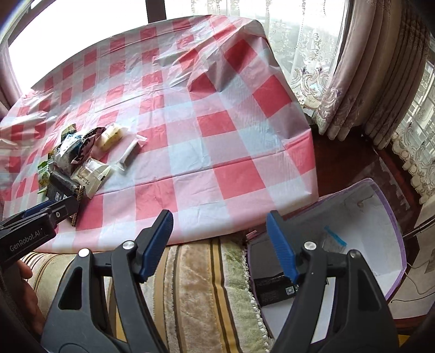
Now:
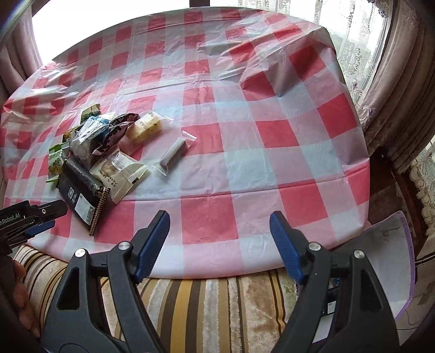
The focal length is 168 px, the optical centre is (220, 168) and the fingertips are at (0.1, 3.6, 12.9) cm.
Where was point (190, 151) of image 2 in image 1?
[143, 149]
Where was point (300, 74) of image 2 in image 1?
[235, 67]
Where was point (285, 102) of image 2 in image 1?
[224, 95]
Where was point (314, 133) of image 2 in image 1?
[251, 117]
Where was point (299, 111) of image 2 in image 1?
[237, 101]
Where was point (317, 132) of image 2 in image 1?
[254, 115]
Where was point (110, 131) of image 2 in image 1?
[82, 143]
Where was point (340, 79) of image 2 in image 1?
[271, 63]
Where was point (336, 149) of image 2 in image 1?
[273, 127]
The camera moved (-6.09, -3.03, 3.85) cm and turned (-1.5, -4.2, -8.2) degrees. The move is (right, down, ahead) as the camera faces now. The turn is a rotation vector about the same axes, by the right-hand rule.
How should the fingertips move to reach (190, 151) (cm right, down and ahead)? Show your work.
In image 1: (143, 149)
Lens distortion: too large to triangulate
Estimated depth ≈ 21.7 cm
Right of the camera = (x - centre x) * depth / focal length = (190 - 220) * 21.7 / 168 = -3.9 cm
Down from the camera = (y - centre y) * depth / focal length = (151 - 168) * 21.7 / 168 = -2.2 cm
Offset = (right, down, depth) - fingertips = (-3.9, -2.2, 21.7) - (0.1, 3.6, 12.9) = (-4.0, -5.8, 8.8) cm
Between the fingers? no
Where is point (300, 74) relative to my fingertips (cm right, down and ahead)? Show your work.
In image 1: (235, 67)
Lens distortion: too large to triangulate
Estimated depth ≈ 23.3 cm
Right of the camera ≈ 13.9 cm
Down from the camera ≈ -16.4 cm
Offset = (right, down, depth) - fingertips = (13.9, -16.4, 23.3) - (0.1, 3.6, 12.9) = (13.8, -20.0, 10.4) cm
Between the fingers? no
